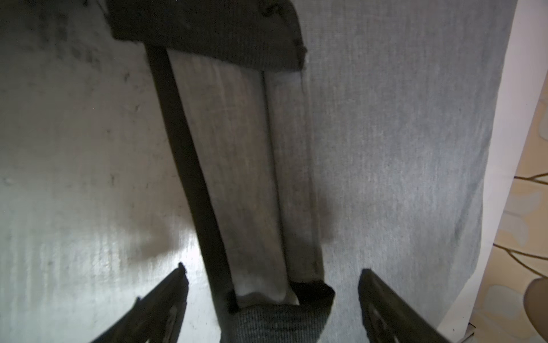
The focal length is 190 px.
Q: What is the depth value of point (146, 47)? Reply in plain English.
A: Maybe 0.086 m.
Q: Could you figure out which of point (198, 251) and point (114, 187) is farther away? Reply in plain English.
A: That's point (198, 251).
Q: camera to point (87, 294) distance pls
Reply in plain English.
A: That's 0.095 m.
Q: 0.064 m — is point (176, 151) closer than that to the camera?
A: No.
Q: Could you estimate how far point (403, 316) is from the camera? Reply in plain English.
A: Approximately 0.065 m.
